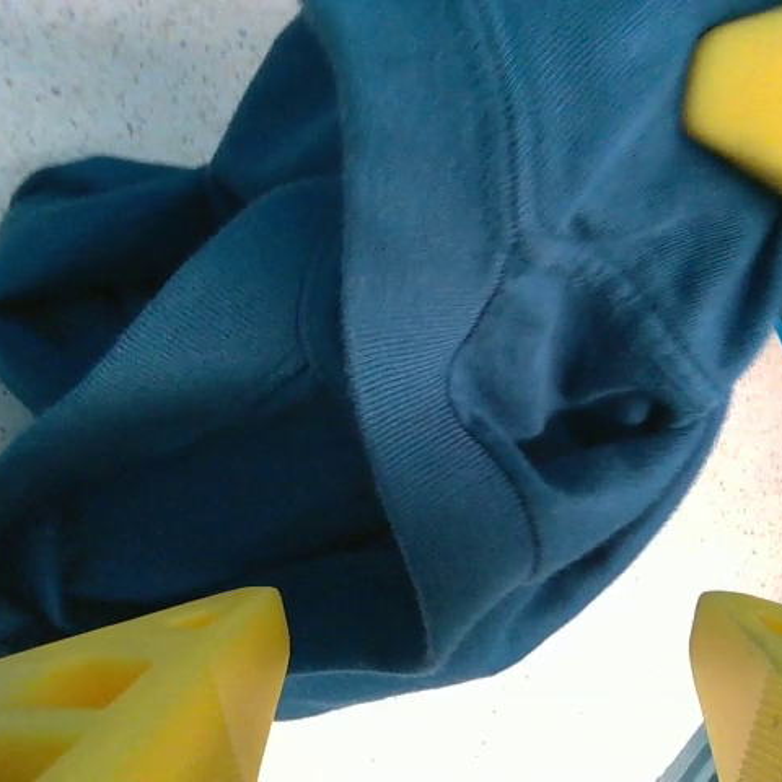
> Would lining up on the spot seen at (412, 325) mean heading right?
Nope
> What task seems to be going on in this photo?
A gripper seems to be handling a crumpled garment on a speckled surface.
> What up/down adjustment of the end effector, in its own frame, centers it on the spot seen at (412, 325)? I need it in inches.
up: 1.5
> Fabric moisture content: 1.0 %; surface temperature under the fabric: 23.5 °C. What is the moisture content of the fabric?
1.0 %
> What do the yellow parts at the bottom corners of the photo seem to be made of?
Yellow plastic
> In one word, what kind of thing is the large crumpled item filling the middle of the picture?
Clothing
